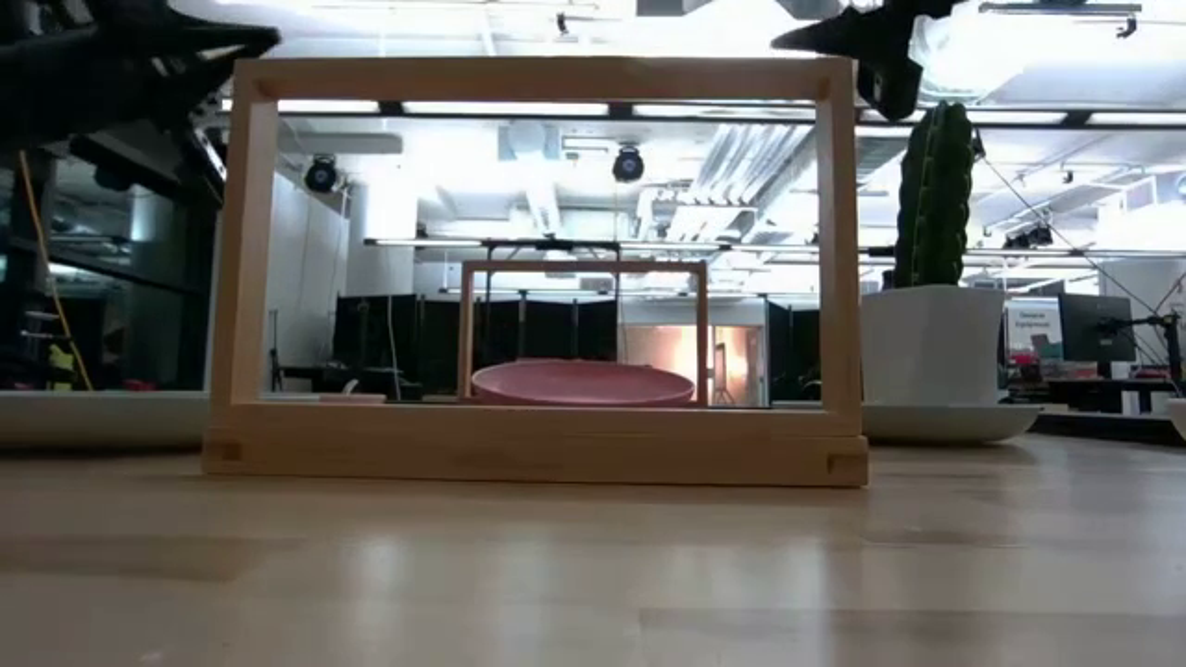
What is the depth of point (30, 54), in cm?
35.3
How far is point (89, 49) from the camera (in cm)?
34.9
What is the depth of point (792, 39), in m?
0.394
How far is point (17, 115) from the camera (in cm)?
36.3
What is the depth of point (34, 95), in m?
0.357
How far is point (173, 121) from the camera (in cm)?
38.3
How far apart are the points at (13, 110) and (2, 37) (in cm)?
6.1
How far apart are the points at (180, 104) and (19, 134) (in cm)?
10.2
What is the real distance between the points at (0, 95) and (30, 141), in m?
0.033
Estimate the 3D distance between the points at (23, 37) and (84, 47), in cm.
9.9
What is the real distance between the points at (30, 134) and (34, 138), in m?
0.004
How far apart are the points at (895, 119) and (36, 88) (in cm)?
54.4
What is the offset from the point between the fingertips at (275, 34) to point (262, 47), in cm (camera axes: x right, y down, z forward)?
-0.6, 1.0, -0.4
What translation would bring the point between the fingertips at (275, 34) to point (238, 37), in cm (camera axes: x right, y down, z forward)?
-1.6, 0.8, -1.2
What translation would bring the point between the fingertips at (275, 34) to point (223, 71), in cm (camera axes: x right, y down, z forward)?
-2.8, 2.7, -0.7
